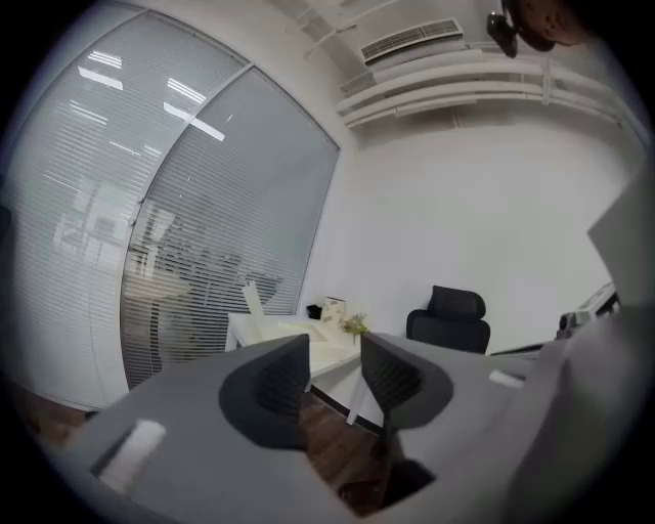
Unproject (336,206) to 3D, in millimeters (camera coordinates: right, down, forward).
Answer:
(56, -485, 1331)

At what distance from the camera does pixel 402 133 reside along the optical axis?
1.257m

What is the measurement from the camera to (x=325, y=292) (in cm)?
131.1

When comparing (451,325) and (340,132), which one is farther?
(340,132)

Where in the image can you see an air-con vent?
[409, 42]

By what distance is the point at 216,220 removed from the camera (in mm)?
684

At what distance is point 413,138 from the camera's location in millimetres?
1163

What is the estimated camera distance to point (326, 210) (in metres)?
1.254

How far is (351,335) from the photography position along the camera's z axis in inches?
35.59

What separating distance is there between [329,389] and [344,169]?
1.931 meters

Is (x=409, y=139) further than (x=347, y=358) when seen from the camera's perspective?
Yes

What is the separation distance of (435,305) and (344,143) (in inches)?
64.59

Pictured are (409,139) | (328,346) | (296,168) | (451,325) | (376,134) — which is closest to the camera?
(328,346)

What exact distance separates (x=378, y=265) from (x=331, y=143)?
3.920 feet

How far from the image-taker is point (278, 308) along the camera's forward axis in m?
1.016

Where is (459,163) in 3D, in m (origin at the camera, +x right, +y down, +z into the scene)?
(1.005, -0.758, 0.868)

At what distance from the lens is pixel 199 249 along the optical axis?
635 millimetres

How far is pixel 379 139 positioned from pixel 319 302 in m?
1.847
